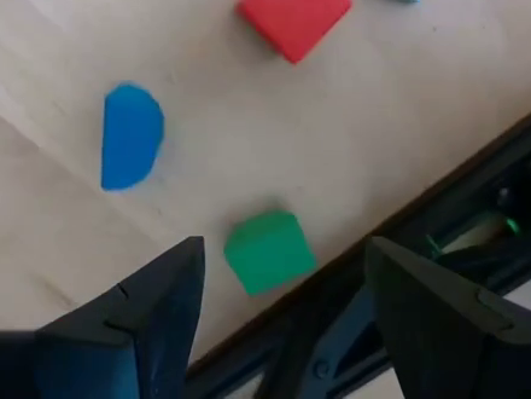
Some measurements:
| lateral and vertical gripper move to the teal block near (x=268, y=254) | left: 0cm and down: 4cm |
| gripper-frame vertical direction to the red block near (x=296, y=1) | up |
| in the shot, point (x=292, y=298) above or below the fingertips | below |
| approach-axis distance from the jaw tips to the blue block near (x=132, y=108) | 5cm |
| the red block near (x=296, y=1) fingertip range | 8cm |
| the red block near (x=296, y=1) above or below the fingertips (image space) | above |
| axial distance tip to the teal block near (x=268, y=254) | 7cm |
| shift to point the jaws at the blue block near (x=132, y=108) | left: 5cm and up: 3cm |
